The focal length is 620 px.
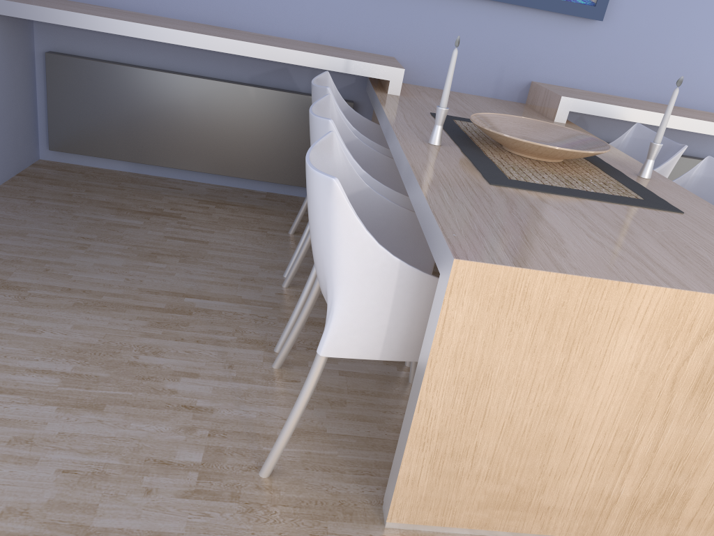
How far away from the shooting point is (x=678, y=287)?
1.26 m

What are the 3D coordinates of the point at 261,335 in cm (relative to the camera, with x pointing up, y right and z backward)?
(-24, -34, -216)

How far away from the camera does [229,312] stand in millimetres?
2269

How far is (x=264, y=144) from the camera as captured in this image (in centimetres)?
334

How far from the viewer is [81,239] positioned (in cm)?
260

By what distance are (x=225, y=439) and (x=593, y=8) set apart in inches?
110

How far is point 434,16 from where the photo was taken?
3189 mm

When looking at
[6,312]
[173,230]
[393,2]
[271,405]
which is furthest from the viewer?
[393,2]

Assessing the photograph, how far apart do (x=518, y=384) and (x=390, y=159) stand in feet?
3.91

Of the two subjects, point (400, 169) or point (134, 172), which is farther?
point (134, 172)

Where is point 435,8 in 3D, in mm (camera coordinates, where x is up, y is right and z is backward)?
(1333, 403, -3173)

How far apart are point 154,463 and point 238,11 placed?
2.39 metres

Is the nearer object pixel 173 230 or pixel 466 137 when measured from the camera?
pixel 466 137

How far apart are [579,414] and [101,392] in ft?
4.19

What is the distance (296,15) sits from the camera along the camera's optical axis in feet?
10.3

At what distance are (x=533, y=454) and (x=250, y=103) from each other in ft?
8.00

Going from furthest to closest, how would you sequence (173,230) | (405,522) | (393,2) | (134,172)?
(134,172) > (393,2) > (173,230) > (405,522)

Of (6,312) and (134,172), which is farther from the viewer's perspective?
(134,172)

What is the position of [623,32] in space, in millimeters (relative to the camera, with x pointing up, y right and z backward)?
(1246, 1408, -3273)

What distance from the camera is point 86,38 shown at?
10.3 feet

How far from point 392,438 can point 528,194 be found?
0.79m

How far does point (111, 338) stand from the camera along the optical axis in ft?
6.56

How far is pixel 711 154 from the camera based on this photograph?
3.59 metres
